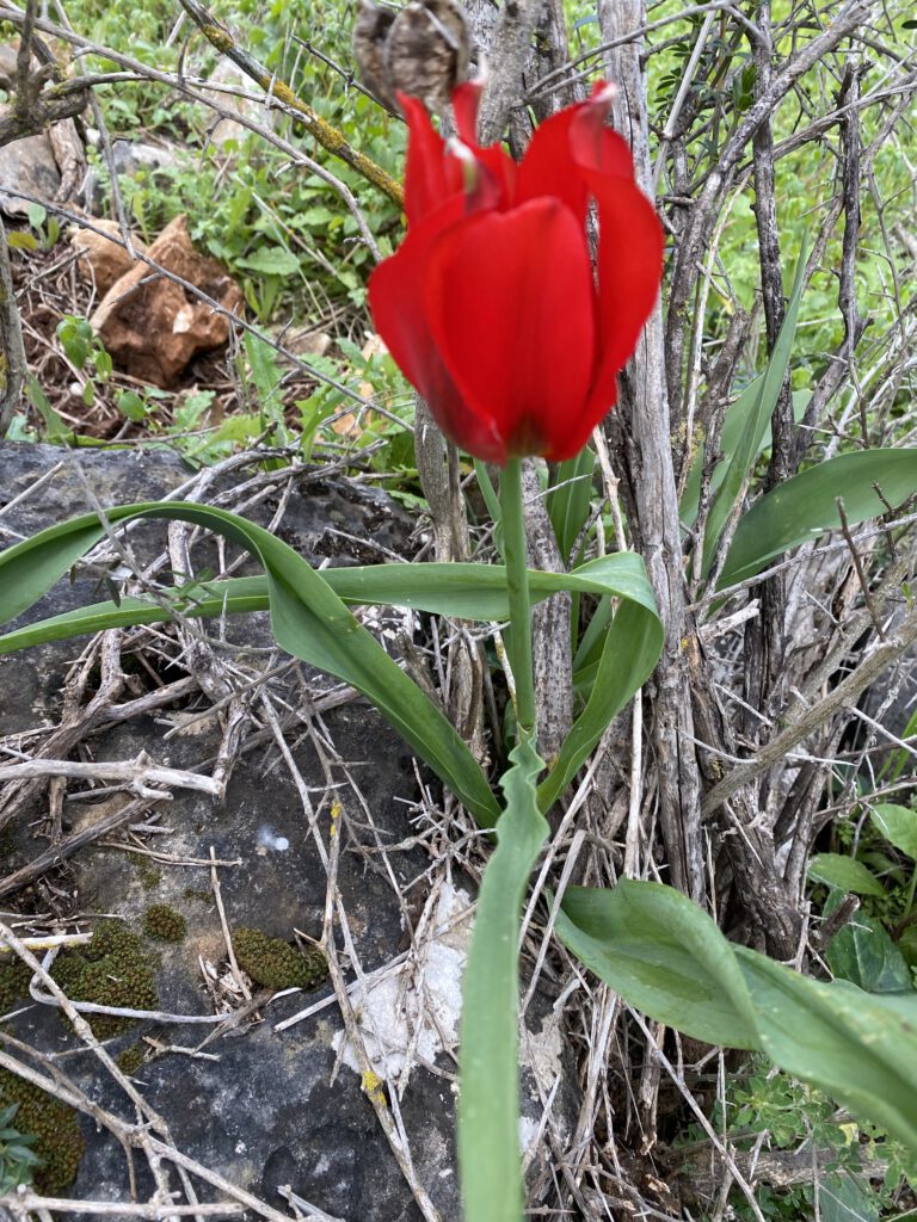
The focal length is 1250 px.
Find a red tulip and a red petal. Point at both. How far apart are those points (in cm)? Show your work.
Red tulip: at (519, 278), depth: about 22.9 cm
Red petal: at (619, 248), depth: about 23.9 cm
Offset in the image plane: about 2.1 cm
Depth offset = 23.9 - 22.9 = 1.0 cm
Straight-line distance = sqrt(offset in the image plane^2 + depth offset^2) = sqrt(2.1^2 + 1.0^2) = 2.3 cm
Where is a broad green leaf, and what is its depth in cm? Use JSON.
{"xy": [754, 421], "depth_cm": 39.1}
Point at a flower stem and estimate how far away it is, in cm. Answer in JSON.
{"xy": [517, 593], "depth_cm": 29.0}
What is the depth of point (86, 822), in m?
0.386
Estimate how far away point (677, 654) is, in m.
0.381
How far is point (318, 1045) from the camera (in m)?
0.349
